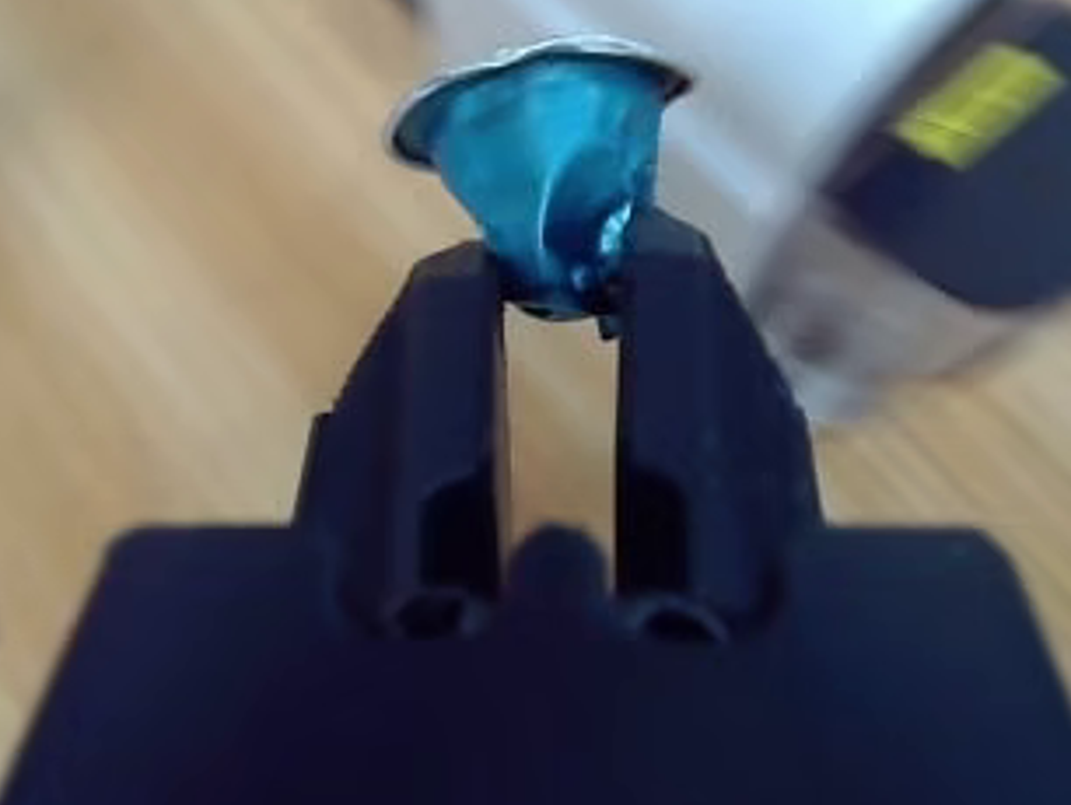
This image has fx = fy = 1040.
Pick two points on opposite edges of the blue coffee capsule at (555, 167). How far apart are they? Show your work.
True size ≈ 3.1 cm
Edge pixels: (403, 109), (651, 205)
Apparent size = √((651 - 403)² + (205 - 109)²) = 266 px
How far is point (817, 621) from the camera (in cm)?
5.7
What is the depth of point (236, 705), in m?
0.052
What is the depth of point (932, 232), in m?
0.272
